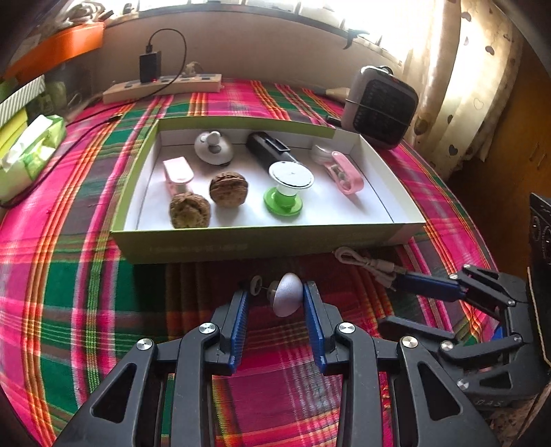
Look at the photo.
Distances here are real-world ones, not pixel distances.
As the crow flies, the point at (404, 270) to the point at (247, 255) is 12.2 centimetres.
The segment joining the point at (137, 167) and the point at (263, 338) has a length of 14.9 centimetres.
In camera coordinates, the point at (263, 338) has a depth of 11.4 centimetres.
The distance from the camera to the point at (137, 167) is 13.0 centimetres.
